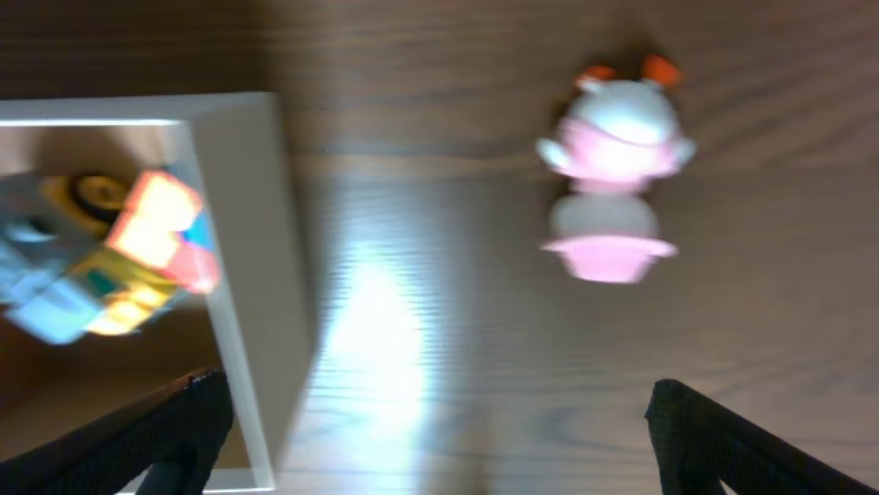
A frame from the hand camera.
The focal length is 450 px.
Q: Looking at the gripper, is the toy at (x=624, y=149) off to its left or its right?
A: right
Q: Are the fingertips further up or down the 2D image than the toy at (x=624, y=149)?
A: down
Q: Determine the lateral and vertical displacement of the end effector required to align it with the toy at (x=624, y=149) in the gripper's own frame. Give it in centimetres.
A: 9.1 to the right, then 2.4 up
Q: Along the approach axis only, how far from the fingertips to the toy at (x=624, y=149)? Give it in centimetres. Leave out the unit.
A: 14.6
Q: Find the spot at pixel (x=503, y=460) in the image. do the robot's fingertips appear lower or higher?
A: higher
